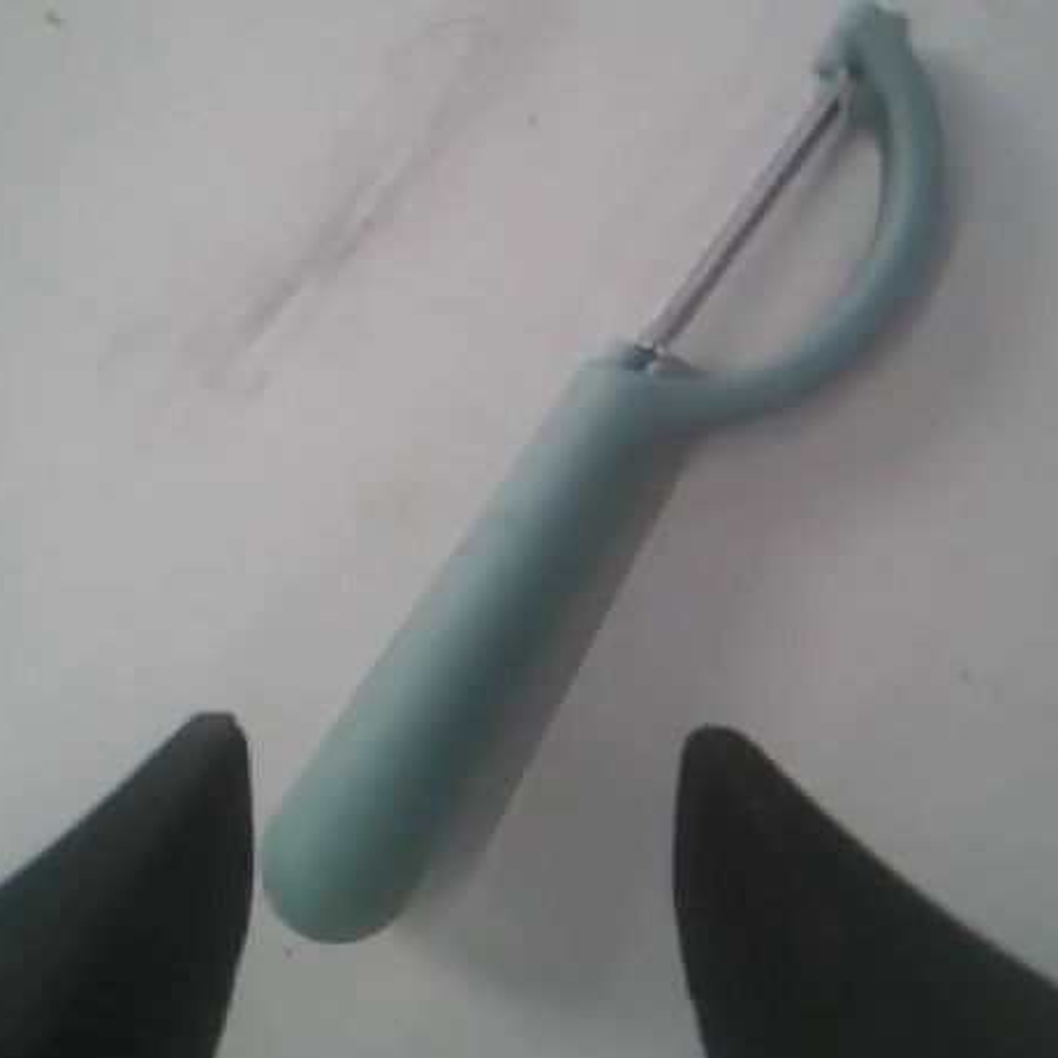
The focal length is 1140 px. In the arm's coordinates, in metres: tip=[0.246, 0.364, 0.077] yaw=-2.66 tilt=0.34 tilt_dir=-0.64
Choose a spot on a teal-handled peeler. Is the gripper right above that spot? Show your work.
Teal-handled peeler: pixel (512, 626)
Spot straight below the gripper: (519, 715)
Error right in the image ~ -0.001 m
Error up in the image ~ 0.014 m
Image right, in the arm's axes = (cos(yaw), sin(yaw)) = (cos(-2.66), sin(-2.66)) = (-0.886, -0.463)
Image up, in the arm's axes = (-sin(yaw), cos(yaw)) = (0.463, -0.886)
Move = error right * image right + error up * image up = -0.001 * (-0.886, -0.463) + 0.014 * (0.463, -0.886) = (0.007, -0.012) m
Goal = tip + move = (0.246, 0.364) + (0.007, -0.012) = (0.253, 0.352) m
Length of the move = sqrt(0.007**2 + (-0.012)**2) = 0.014 m
Lined up (within 0.02 m)? 0.014 < 0.02, so yes
